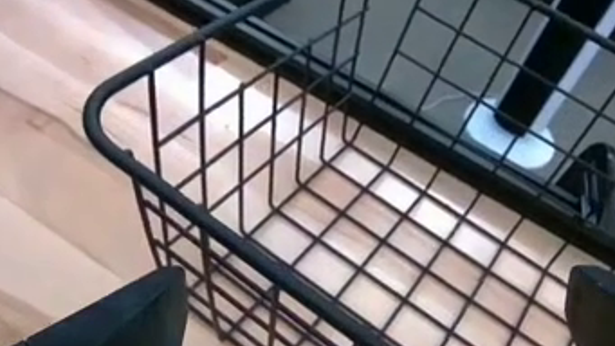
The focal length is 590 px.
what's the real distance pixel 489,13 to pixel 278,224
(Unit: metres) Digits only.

2.218

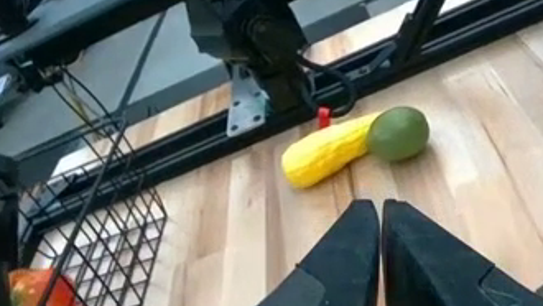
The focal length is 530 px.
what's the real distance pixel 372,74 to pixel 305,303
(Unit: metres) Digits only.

0.549

